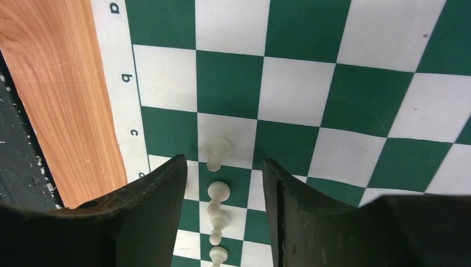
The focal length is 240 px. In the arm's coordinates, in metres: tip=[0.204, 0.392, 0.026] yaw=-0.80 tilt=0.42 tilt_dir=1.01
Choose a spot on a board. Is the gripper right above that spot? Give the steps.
Board: at (327, 83)
Spot straight below the gripper: (224, 156)
Error right in the image: about 0.057 m
Error up in the image: about 0.049 m
Image right, in the arm's axes = (cos(yaw), sin(yaw)) = (cos(-0.80), sin(-0.80)) = (0.697, -0.717)
Image up, in the arm's axes = (-sin(yaw), cos(yaw)) = (0.717, 0.697)
Move = error right * image right + error up * image up = 0.057 * (0.697, -0.717) + 0.049 * (0.717, 0.697) = (0.075, -0.007) m
Target = tip + move = (0.204, 0.392) + (0.075, -0.007) = (0.279, 0.385) m
Distance to move = sqrt(0.075^2 + (-0.007)^2) = 0.075 m
Lined up (within 0.02 m)? 0.075 >= 0.02, so no
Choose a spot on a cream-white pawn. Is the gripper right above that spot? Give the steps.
Cream-white pawn: at (218, 189)
Spot straight below the gripper: (224, 156)
Error right in the image: about -0.005 m
Error up in the image: about -0.028 m
Image right, in the arm's axes = (cos(yaw), sin(yaw)) = (cos(-0.80), sin(-0.80)) = (0.697, -0.717)
Image up, in the arm's axes = (-sin(yaw), cos(yaw)) = (0.717, 0.697)
Move = error right * image right + error up * image up = -0.005 * (0.697, -0.717) + (-0.028) * (0.717, 0.697) = (-0.024, -0.016) m
Target = tip + move = (0.204, 0.392) + (-0.024, -0.016) = (0.180, 0.376) m
Distance to move = sqrt((-0.024)^2 + (-0.016)^2) = 0.029 m
Lined up (within 0.02 m)? 0.029 >= 0.02, so no
